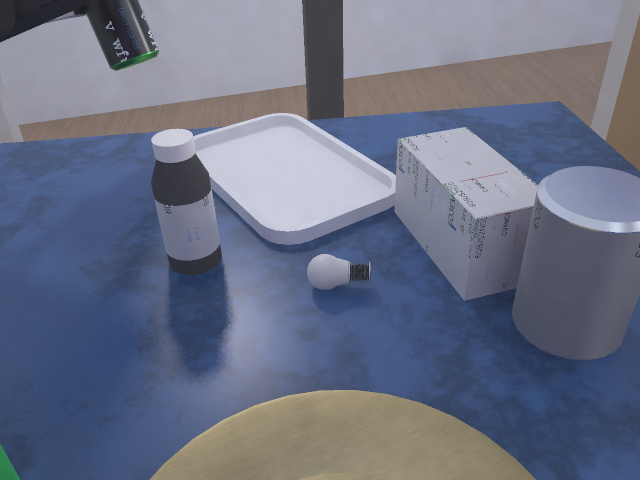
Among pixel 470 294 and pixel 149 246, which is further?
pixel 149 246

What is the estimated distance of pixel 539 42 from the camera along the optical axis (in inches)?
144.46

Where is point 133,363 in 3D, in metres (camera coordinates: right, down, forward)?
(-0.127, 0.084, 0.406)

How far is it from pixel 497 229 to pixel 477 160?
78mm

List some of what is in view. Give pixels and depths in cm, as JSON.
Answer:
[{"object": "tray", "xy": [292, 177], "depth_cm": 60.3}, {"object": "bottle", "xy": [184, 204], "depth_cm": 44.5}]

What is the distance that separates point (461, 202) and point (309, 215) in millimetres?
166

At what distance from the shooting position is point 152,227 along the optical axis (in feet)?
1.779

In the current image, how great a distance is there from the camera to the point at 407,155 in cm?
49.4

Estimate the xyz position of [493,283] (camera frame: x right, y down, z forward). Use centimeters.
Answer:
(13.0, 3.3, 44.5)

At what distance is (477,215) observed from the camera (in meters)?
0.406

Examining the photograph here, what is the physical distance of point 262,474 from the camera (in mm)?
326

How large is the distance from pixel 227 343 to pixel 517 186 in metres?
0.238

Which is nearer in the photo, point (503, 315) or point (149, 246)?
point (503, 315)

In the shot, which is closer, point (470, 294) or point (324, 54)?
point (470, 294)

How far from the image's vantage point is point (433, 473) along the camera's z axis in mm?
322

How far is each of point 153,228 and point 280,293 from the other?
0.505 feet

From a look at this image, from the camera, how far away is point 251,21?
3096 mm

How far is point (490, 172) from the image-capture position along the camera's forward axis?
45.4 cm
